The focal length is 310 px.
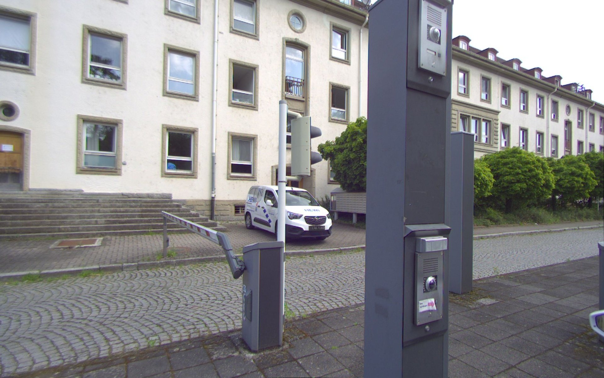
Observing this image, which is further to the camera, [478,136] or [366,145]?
[478,136]

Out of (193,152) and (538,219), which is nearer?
(193,152)

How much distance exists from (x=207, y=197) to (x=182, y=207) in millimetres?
2814

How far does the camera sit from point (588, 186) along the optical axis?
23.9 metres

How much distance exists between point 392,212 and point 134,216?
12.2 metres

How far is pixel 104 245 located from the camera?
8259mm

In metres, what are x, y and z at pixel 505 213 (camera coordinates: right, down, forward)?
(11.83, 1.22, 18.21)

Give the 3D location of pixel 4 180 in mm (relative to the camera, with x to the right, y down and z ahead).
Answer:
(-10986, -360, 11369)

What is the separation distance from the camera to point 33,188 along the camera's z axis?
1161 centimetres

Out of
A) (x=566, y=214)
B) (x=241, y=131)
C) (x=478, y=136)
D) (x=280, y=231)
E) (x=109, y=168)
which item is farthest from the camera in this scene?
(x=478, y=136)

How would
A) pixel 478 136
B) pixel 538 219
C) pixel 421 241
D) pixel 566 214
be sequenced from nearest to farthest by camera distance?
pixel 421 241
pixel 538 219
pixel 566 214
pixel 478 136

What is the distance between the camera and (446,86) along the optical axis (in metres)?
1.31

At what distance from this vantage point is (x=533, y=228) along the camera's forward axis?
16.0 m

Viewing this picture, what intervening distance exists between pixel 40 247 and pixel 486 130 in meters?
29.2

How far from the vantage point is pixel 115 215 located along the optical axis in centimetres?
1062

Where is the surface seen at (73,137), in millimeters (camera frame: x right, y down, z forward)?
(-9122, -2055, 12228)

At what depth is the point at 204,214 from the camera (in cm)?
1218

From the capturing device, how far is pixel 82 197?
10.9m

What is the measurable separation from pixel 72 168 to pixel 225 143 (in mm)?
6196

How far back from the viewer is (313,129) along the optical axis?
307 centimetres

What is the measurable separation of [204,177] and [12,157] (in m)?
6.88

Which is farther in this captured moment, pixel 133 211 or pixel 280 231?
pixel 133 211

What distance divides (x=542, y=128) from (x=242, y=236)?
33431 mm
